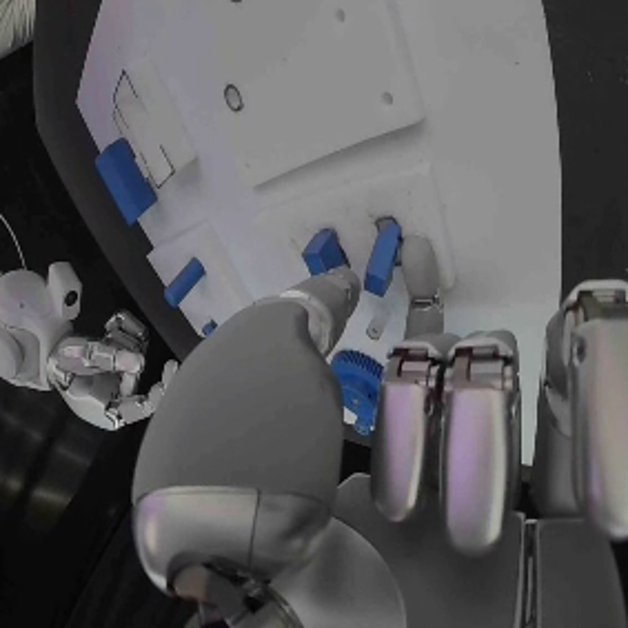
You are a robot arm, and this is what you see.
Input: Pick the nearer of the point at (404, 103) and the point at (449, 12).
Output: The point at (449, 12)
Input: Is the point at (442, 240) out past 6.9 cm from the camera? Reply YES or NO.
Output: YES
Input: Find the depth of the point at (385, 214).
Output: About 13.3 cm
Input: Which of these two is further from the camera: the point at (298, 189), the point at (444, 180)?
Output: The point at (298, 189)
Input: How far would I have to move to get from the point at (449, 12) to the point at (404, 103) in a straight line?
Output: About 3.3 cm
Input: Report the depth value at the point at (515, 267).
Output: About 11.8 cm
